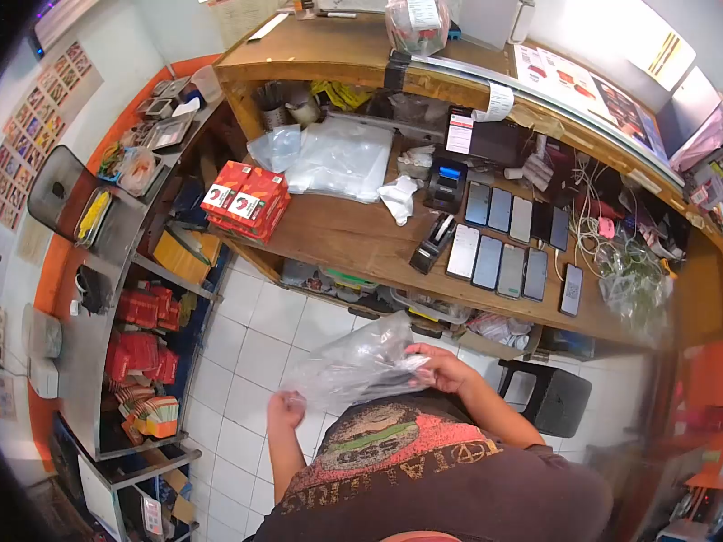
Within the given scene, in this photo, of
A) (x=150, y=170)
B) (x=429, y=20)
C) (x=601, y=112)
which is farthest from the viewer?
(x=150, y=170)

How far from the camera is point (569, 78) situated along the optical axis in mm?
498

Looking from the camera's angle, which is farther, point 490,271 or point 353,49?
point 490,271

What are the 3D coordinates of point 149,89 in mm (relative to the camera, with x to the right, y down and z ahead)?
(-1536, -1236, 1192)

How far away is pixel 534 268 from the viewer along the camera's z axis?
733mm

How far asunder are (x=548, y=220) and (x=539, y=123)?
420 millimetres

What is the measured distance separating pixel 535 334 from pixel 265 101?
4.922ft

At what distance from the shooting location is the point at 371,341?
1.888 ft

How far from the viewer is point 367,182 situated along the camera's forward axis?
85.1 cm

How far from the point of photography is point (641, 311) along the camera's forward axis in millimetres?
675

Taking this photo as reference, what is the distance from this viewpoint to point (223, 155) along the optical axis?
1642 mm

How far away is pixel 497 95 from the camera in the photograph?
1.512 ft

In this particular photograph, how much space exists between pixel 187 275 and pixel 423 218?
1.365 m

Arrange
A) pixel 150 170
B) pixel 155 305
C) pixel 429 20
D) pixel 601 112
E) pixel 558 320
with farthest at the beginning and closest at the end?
1. pixel 155 305
2. pixel 150 170
3. pixel 558 320
4. pixel 601 112
5. pixel 429 20

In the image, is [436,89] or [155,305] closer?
[436,89]

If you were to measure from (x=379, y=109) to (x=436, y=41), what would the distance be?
0.446 m

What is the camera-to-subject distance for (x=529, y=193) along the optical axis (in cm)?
81.4

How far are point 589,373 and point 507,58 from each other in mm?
1817

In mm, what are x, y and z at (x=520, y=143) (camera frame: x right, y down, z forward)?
(544, -444, 777)

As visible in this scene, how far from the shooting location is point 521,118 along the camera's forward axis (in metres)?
0.490

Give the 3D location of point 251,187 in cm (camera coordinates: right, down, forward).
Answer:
(-32.6, -24.2, 74.7)

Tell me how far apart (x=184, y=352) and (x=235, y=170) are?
50.71 inches
